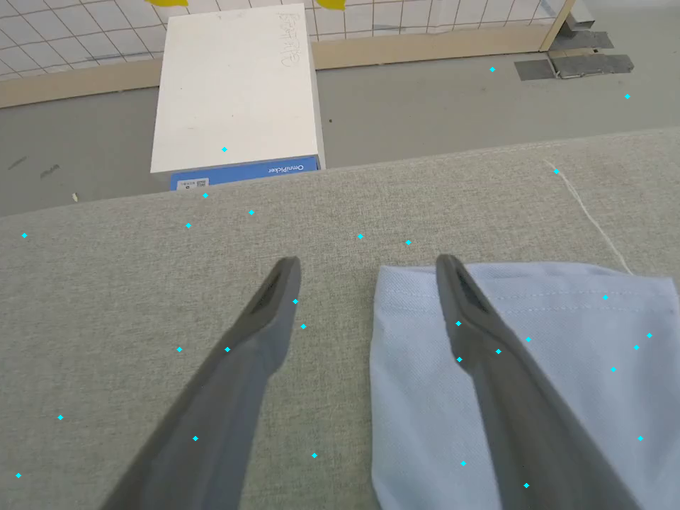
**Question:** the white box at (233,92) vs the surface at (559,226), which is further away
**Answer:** The white box at (233,92)

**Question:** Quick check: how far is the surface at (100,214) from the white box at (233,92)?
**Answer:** ~35.5 centimetres

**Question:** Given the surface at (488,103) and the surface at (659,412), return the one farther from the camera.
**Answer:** The surface at (488,103)

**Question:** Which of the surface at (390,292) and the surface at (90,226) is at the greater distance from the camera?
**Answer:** The surface at (90,226)

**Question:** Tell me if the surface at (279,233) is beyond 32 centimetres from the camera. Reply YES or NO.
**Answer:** NO

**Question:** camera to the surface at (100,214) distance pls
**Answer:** ~20.7 centimetres

